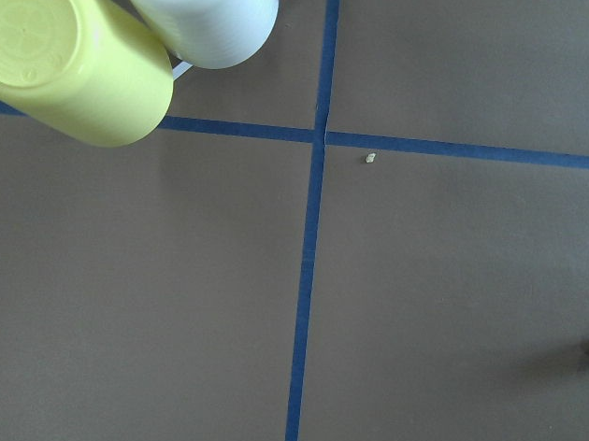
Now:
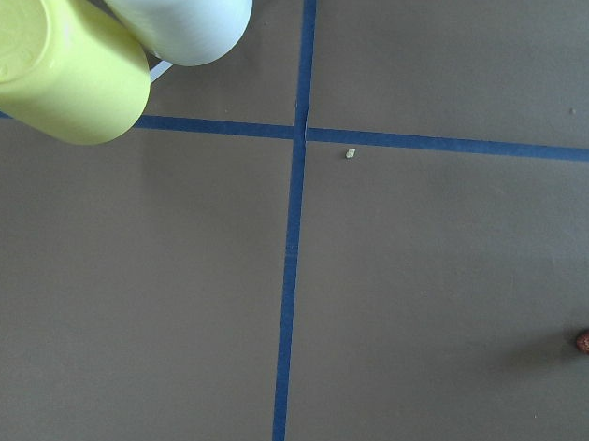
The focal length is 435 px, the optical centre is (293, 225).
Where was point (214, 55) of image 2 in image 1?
[237, 58]
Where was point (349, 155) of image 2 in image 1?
[368, 160]
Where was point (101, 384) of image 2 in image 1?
[115, 384]
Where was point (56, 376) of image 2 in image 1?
[70, 375]
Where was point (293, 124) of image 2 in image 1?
[312, 128]
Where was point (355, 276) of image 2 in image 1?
[372, 282]
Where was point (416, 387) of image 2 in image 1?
[431, 394]
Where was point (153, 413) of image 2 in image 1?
[166, 414]
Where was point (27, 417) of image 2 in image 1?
[40, 415]
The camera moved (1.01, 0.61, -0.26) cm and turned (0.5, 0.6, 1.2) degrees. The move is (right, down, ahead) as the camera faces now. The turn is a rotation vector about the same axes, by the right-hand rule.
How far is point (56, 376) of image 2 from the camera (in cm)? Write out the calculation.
In image 1: (70, 375)
Lens distortion: small
Corrected for the turn = (70, 375) rotated by (-0.5, -0.6, -1.2) degrees = (67, 385)
Shift in x = 67 - 56 = 11 px
Pixels from centre = 67 - 293 = -226 px
Depth = (focal length · move right - pixels from centre · move ahead) / shift = (435 · 1.01 - (-226) · (-0.26)) / 11 = (439.35 - 58.76) / 11 = 380.59 / 11 = 34.6 cm
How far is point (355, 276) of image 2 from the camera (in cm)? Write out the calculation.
In image 1: (372, 282)
Lens distortion: small
Corrected for the turn = (372, 282) rotated by (-0.5, -0.6, -1.2) degrees = (369, 284)
Shift in x = 369 - 355 = 14 px
Pixels from centre = 369 - 293 = 76 px
Depth = (focal length · move right - pixels from centre · move ahead) / shift = (435 · 1.01 - 76 · (-0.26)) / 14 = (439.35 - (-19.76)) / 14 = 459.11 / 14 = 32.8 cm
